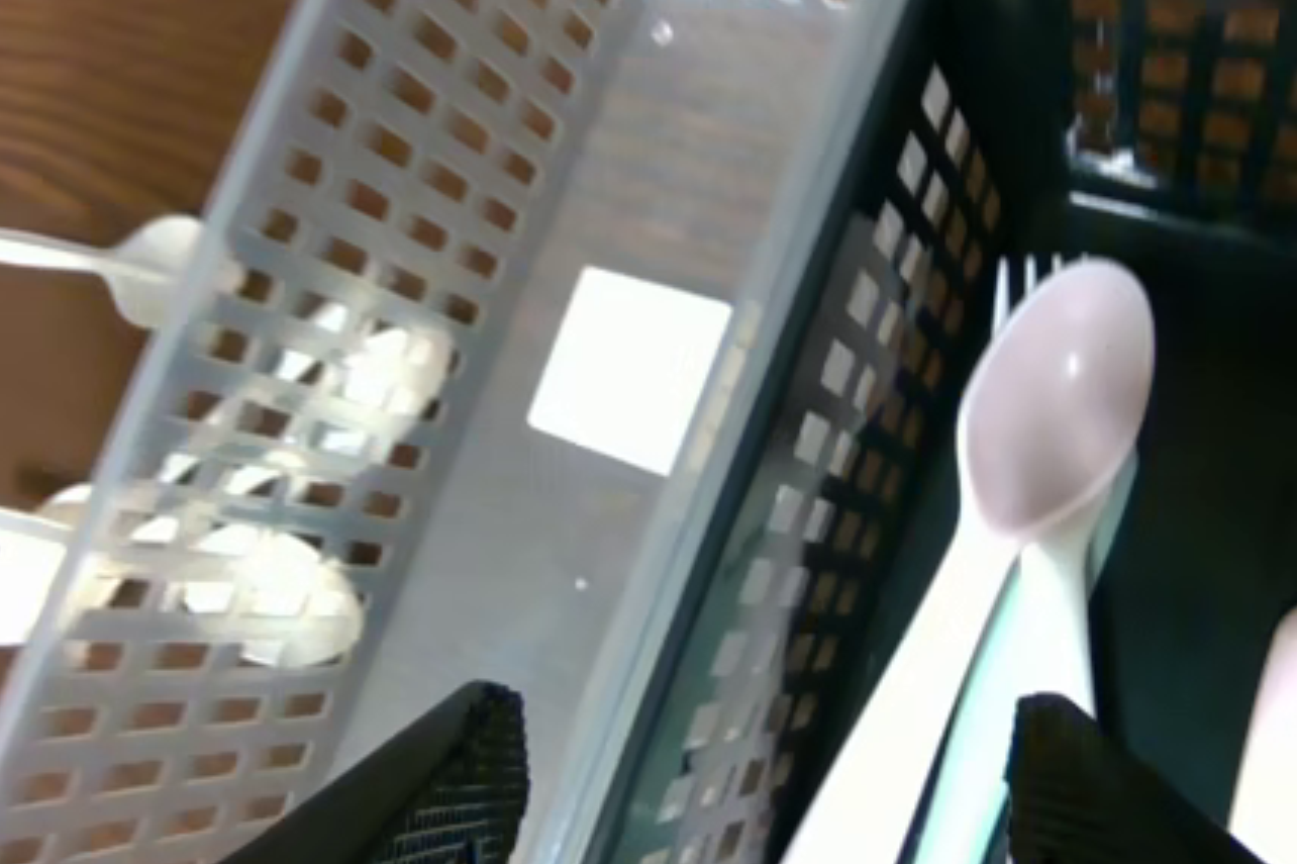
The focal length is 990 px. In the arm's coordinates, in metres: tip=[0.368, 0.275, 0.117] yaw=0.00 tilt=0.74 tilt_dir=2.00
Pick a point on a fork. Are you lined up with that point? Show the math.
Fork: pixel (1034, 650)
Spot straight below the gripper: (963, 703)
Gap right in the picture ≈ 0.015 m
Gap up in the picture ≈ 0.011 m
Picture right, in the arm's axes = (cos(yaw), sin(yaw)) = (cos(0.00), sin(0.00)) = (1.000, 0.000)
Picture up, in the arm's axes = (-sin(yaw), cos(yaw)) = (0.000, 1.000)
Move = gap right × picture right + gap up × picture up = 0.015 × (1.000, 0.000) + 0.011 × (0.000, 1.000) = (0.015, 0.011) m
Target = tip + move = (0.368, 0.275) + (0.015, 0.011) = (0.383, 0.286) m
Distance to move = √(0.015² + 0.011²) = 0.019 m
Lined up (within 0.02 m)? 0.019 < 0.02, so yes
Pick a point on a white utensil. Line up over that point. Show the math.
White utensil: pixel (1056, 392)
Spot straight below the gripper: (963, 703)
Gap right in the picture ≈ 0.023 m
Gap up in the picture ≈ 0.060 m
Picture right, in the arm's axes = (cos(yaw), sin(yaw)) = (cos(0.00), sin(0.00)) = (1.000, 0.000)
Picture up, in the arm's axes = (-sin(yaw), cos(yaw)) = (0.000, 1.000)
Move = gap right × picture right + gap up × picture up = 0.023 × (1.000, 0.000) + 0.060 × (0.000, 1.000) = (0.023, 0.060) m
Target = tip + move = (0.368, 0.275) + (0.023, 0.060) = (0.391, 0.335) m
Distance to move = √(0.023² + 0.060²) = 0.064 m
Lined up before moving (within 0.02 m)? 0.064 ≥ 0.02, so no
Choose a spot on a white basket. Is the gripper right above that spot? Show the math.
White basket: pixel (456, 150)
Spot straight below the gripper: (963, 703)
Gap right in the picture ≈ -0.111 m
Gap up in the picture ≈ 0.127 m
Picture right, in the arm's axes = (cos(yaw), sin(yaw)) = (cos(0.00), sin(0.00)) = (1.000, 0.000)
Picture up, in the arm's axes = (-sin(yaw), cos(yaw)) = (0.000, 1.000)
Move = gap right × picture right + gap up × picture up = -0.111 × (1.000, 0.000) + 0.127 × (0.000, 1.000) = (-0.111, 0.127) m
Target = tip + move = (0.368, 0.275) + (-0.111, 0.127) = (0.257, 0.402) m
Distance to move = √((-0.111)² + 0.127²) = 0.169 m
Lined up (within 0.02 m)? 0.169 ≥ 0.02, so no
